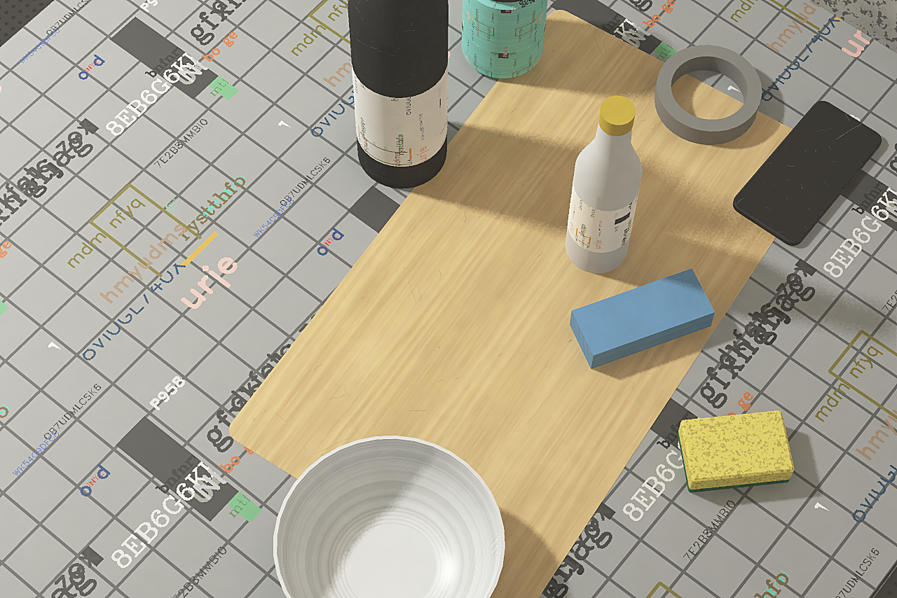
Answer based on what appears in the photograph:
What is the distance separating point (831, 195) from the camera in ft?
5.789

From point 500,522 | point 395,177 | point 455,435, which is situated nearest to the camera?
point 500,522

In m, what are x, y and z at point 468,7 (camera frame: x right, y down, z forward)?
(0.019, -0.282, 1.762)

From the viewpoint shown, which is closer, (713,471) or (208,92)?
(713,471)

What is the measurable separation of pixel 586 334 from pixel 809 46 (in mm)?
422

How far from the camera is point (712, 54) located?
1824mm

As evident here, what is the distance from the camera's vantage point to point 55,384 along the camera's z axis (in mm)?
1673

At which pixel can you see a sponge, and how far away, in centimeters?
(735, 451), 161.5 centimeters

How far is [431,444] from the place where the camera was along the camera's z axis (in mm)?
1576

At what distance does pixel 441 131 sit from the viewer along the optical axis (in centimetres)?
172.8

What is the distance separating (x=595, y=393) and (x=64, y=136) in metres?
0.585

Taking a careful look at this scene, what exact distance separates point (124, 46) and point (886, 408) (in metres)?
0.834

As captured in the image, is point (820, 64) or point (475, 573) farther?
point (820, 64)

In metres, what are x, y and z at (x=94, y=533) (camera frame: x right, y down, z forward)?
(-0.312, 0.207, 1.605)

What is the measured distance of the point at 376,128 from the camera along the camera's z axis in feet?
5.551

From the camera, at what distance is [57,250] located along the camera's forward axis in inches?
68.50

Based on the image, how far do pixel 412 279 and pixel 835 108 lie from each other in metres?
0.461

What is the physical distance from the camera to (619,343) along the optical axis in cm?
166.5

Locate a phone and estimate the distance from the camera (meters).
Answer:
(806, 173), 1.777 meters
